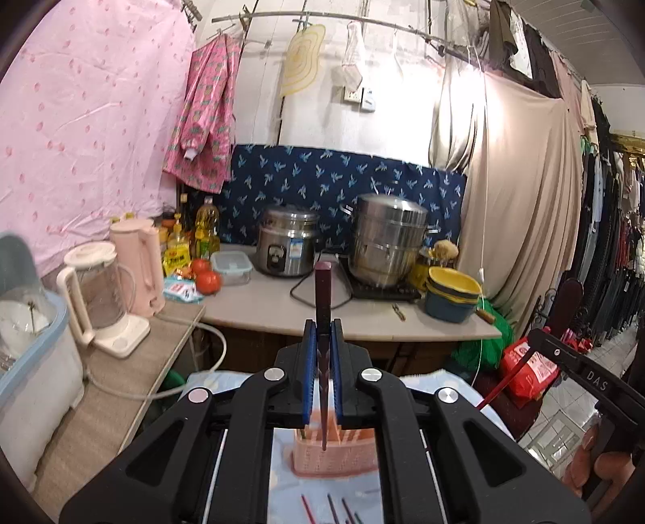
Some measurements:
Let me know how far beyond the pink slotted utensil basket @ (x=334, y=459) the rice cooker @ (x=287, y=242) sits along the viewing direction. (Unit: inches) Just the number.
24.5

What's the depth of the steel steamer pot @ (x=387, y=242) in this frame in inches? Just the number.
32.9

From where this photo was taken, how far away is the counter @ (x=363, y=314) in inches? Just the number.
31.8

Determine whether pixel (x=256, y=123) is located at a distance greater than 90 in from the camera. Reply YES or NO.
NO

